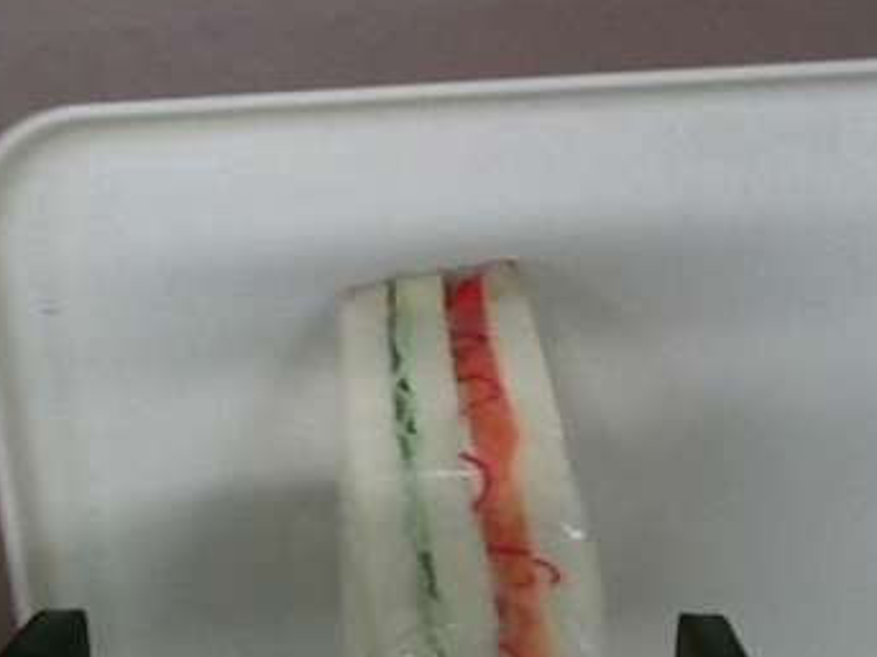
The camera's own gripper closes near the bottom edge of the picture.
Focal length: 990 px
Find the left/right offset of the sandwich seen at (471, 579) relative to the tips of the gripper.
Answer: From here, 0.5in to the right.
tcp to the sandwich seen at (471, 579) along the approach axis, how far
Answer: Approximately 1.6in.
